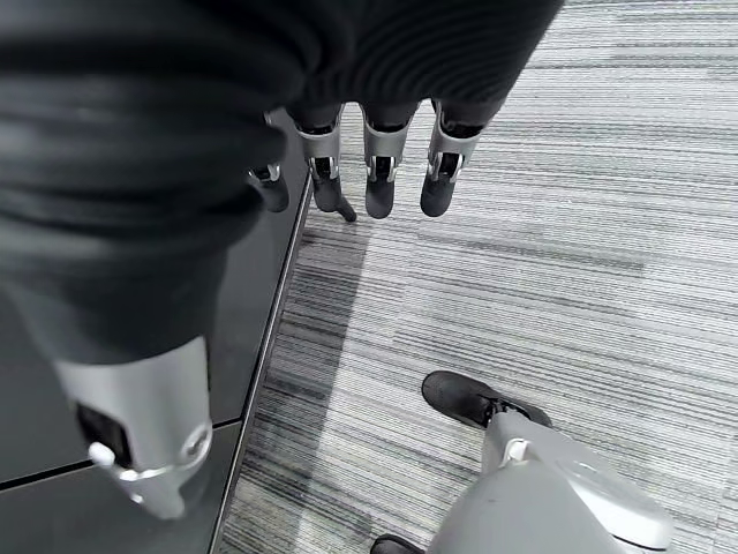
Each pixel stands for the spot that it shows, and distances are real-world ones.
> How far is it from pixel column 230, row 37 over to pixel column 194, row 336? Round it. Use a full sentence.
The distance of pixel column 230, row 37 from pixel column 194, row 336 is about 5 cm.
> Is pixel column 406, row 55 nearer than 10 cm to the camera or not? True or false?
true
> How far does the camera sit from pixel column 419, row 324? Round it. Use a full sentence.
The distance from the camera to pixel column 419, row 324 is 59 cm.
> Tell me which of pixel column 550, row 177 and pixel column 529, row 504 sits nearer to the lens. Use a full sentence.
In this photo, of pixel column 550, row 177 and pixel column 529, row 504, the one closer to the camera is pixel column 529, row 504.
